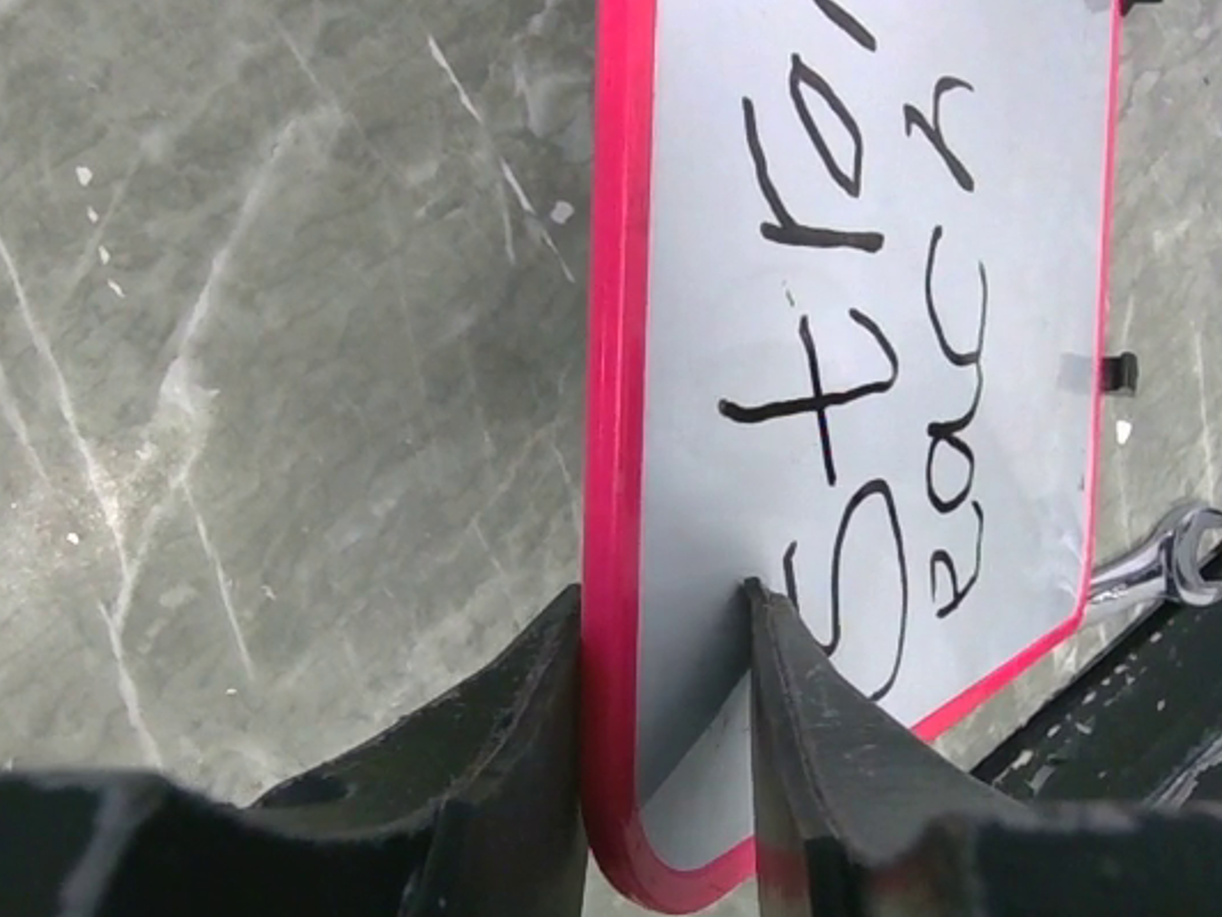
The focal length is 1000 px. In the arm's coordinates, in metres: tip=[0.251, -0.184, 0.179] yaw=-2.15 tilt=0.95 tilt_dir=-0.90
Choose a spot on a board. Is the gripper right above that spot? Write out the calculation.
Board: pixel (855, 83)
Spot straight below the gripper: (680, 609)
Gap right in the picture ≈ 0.035 m
Gap up in the picture ≈ 0.089 m
Picture right, in the arm's axes = (cos(yaw), sin(yaw)) = (cos(-2.15), sin(-2.15)) = (-0.547, -0.837)
Picture up, in the arm's axes = (-sin(yaw), cos(yaw)) = (0.837, -0.547)
Move = gap right * picture right + gap up * picture up = 0.035 * (-0.547, -0.837) + 0.089 * (0.837, -0.547) = (0.055, -0.078) m
New position = tip + move = (0.251, -0.184) + (0.055, -0.078) = (0.306, -0.262) m
Length of the move = sqrt(0.055^2 + (-0.078)^2) = 0.095 m
Lined up (within 0.02 m)? 0.095 >= 0.02, so no
